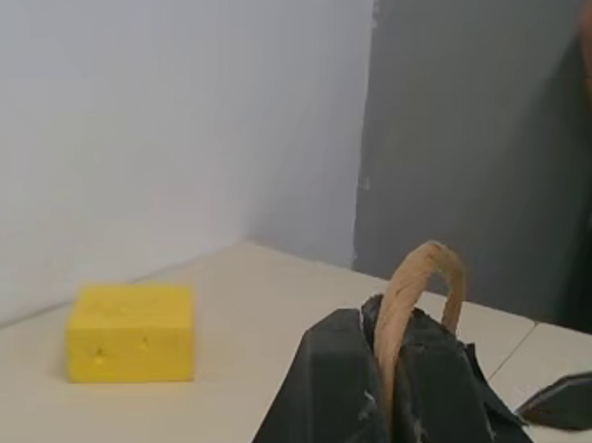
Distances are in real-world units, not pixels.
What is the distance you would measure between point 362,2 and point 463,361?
99.5cm

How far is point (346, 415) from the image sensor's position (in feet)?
0.216

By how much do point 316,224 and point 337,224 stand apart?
0.199 ft

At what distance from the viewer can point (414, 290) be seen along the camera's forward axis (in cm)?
8.3

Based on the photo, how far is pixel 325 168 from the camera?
3.364 ft

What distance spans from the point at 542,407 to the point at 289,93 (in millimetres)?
671

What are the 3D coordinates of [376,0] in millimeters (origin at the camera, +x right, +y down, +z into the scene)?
(119, -323, 1026)

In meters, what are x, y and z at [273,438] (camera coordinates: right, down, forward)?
(-0.002, 0.022, 0.067)

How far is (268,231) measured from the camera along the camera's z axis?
94.2cm

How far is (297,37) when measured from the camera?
904 mm

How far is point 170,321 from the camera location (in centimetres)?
55.5

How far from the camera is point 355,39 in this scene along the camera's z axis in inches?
40.01

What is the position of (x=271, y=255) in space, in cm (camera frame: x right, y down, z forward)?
(-2.9, 4.3, 85.3)

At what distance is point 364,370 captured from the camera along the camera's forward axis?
0.234 feet

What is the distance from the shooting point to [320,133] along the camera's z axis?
39.28 inches
